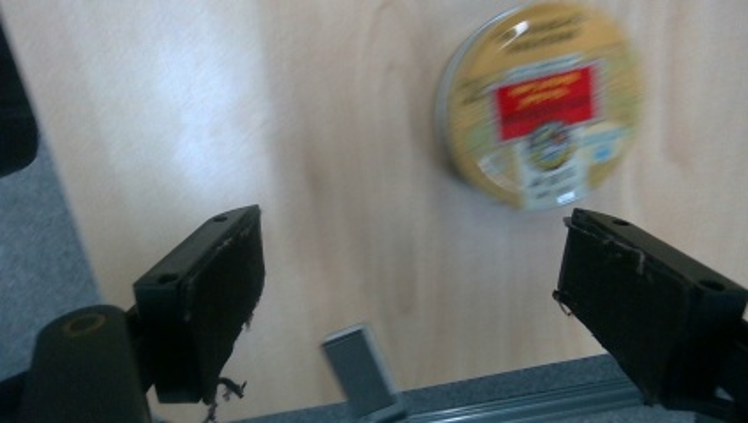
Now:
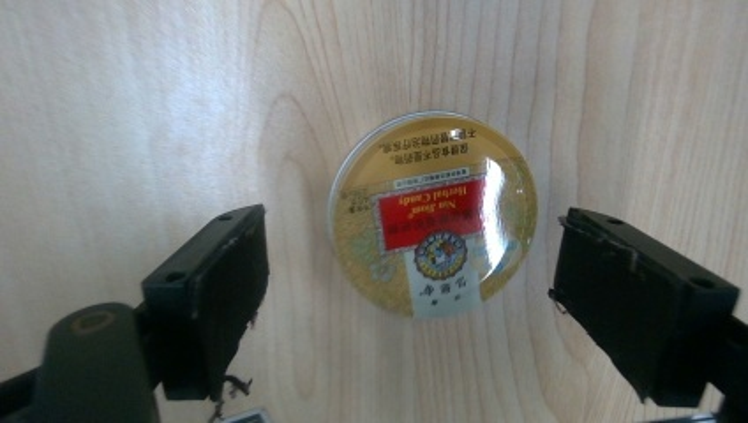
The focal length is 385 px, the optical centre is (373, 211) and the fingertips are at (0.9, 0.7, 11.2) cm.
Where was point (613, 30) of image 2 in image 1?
out of view
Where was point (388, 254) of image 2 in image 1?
[503, 145]
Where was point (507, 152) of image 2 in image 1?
[618, 36]
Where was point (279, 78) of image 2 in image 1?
out of view
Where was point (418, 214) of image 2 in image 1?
[532, 103]
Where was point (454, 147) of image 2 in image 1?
[566, 32]
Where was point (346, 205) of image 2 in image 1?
[461, 97]
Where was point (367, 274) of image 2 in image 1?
[483, 165]
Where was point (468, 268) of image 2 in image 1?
[577, 158]
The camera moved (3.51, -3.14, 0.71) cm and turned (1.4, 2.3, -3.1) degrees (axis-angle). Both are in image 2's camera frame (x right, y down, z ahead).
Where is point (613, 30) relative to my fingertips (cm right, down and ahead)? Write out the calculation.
Same point in image 1: out of view, so can't triangulate
Depth by eye ≈ 13.9 cm
Right of the camera = (x - centre x) × depth / focal length = (613 - 373) × 13.9 / 385 = 8.7 cm
Down from the camera = (y - centre y) × depth / focal length = (30 - 211) × 13.9 / 385 = -6.5 cm
From the fingertips = (right, down, depth) - fingertips = (8.7, -6.5, 13.9) - (0.9, 0.7, 11.2) = (7.8, -7.2, 2.7) cm
Between the fingers? no
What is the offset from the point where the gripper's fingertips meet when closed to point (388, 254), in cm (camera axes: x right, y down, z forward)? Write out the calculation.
Same point in image 1: (503, 145)
Lens distortion: small
Corrected for the turn = (503, 145) rotated by (-1.4, -2.3, 3.1) degrees = (489, 162)
Disparity in x = 489 - 388 = 101 px
Pixels from centre = 489 - 373 = 116 px
Depth = (focal length × move right - pixels from centre × move ahead) / disparity = (385 × 3.51 - 116 × 0.71) / 101 = (1351.35 - 82.36) / 101 = 1268.99 / 101 = 12.6 cm
Right of the camera = (x - centre x) × depth / focal length = (388 - 373) × 12.6 / 385 = 0.5 cm
Down from the camera = (y - centre y) × depth / focal length = (254 - 211) × 12.6 / 385 = 1.4 cm
From the fingertips = (right, down, depth) - fingertips = (0.5, 1.4, 12.6) - (0.9, 0.7, 11.2) = (-0.4, 0.7, 1.4) cm
Between the fingers? maybe
